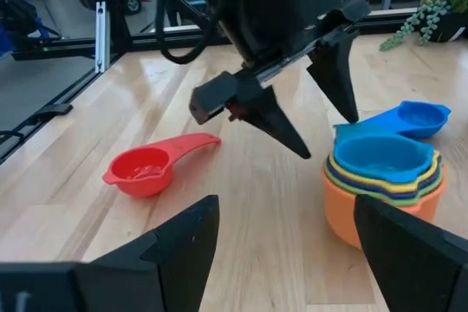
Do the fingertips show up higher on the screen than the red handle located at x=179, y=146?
No.
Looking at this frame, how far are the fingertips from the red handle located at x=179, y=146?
0.222 meters.
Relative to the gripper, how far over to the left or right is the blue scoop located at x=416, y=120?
0.175 meters to the right.
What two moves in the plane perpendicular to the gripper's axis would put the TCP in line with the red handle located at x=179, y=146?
0.096 meters to the left, 0.040 meters down.
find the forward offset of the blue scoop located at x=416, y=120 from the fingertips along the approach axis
0.228 meters.
